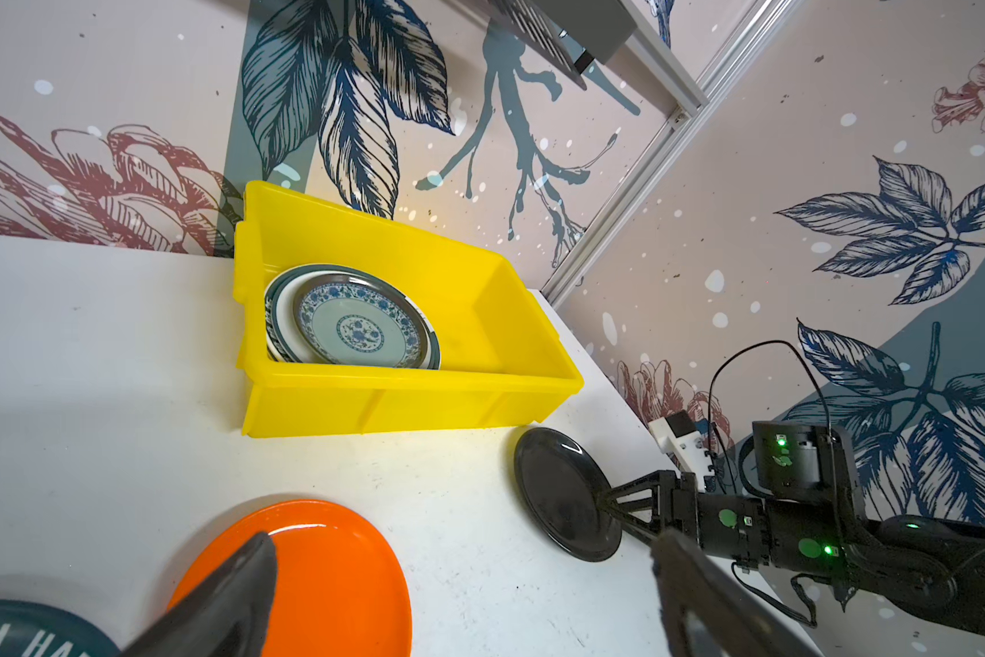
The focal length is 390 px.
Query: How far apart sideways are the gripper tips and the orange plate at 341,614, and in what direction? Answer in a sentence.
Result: The arm's lateral step to align the jaws with the orange plate at 341,614 is 0.085 metres to the left.
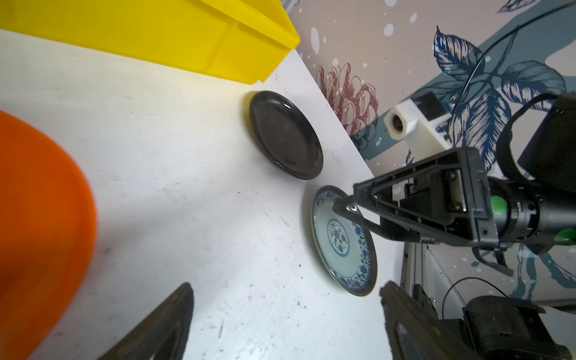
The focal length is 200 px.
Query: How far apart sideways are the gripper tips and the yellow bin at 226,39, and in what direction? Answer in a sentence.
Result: The arm's lateral step to align the jaws with the yellow bin at 226,39 is 0.068 metres to the left.
